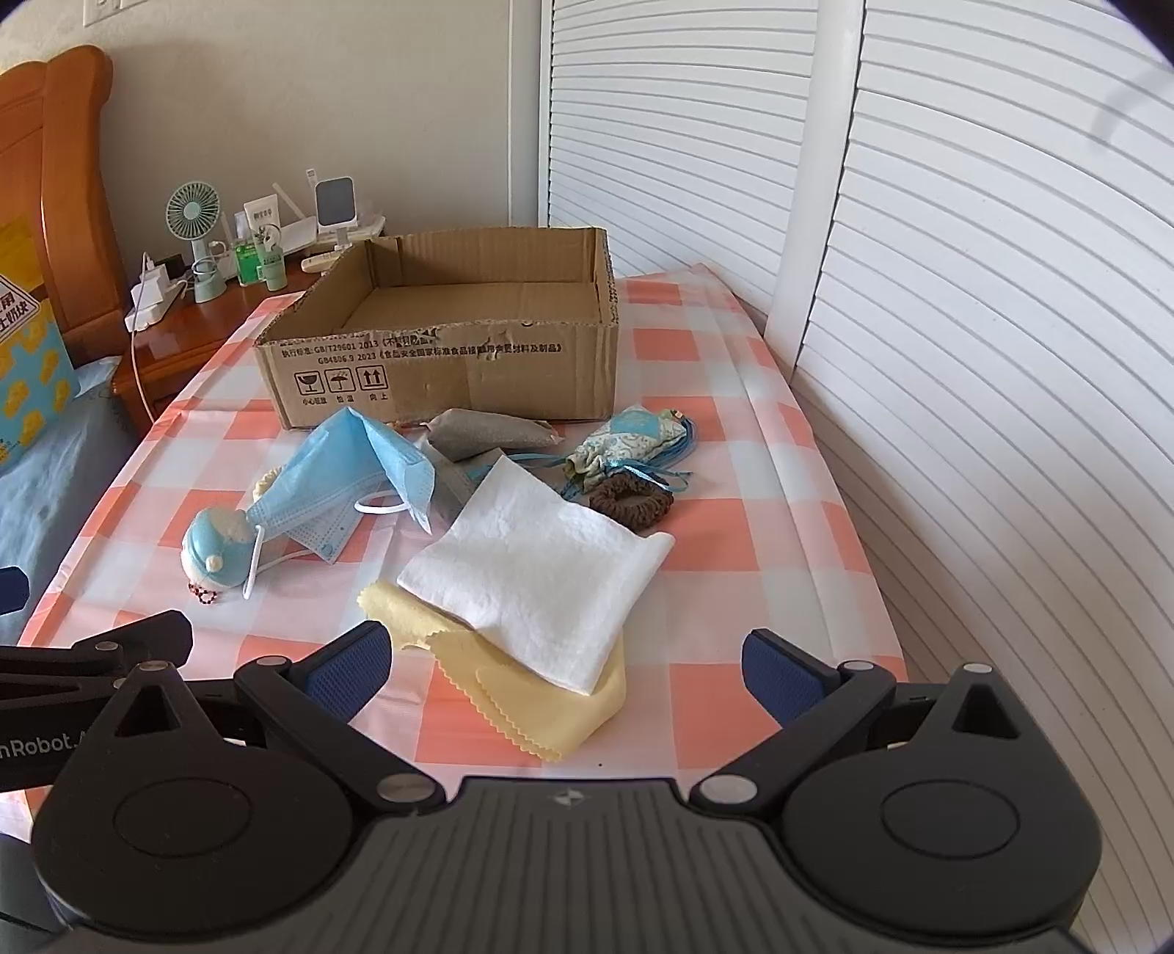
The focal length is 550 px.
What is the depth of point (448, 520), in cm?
30.0
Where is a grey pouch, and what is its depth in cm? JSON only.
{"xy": [458, 432], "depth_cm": 31.8}
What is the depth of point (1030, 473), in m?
0.275
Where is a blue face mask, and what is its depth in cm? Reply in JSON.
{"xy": [348, 459], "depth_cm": 30.1}
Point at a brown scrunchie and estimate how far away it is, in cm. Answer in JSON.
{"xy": [633, 501], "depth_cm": 31.8}
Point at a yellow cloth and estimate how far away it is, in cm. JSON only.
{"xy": [548, 720], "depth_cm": 21.4}
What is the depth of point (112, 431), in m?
0.563
